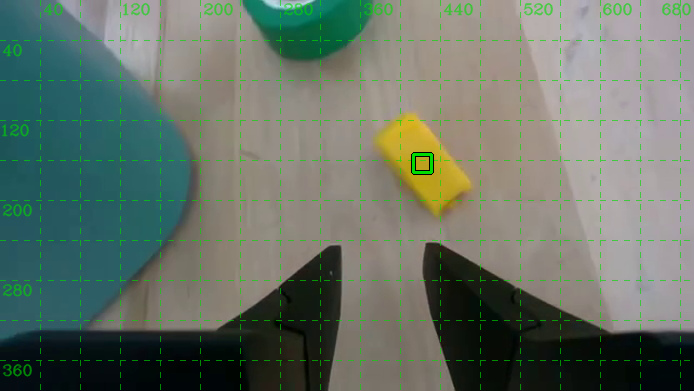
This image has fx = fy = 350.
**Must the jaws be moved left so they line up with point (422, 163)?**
No

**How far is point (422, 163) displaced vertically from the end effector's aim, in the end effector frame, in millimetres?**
Up: 23 mm

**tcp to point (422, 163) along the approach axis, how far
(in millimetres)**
27 mm

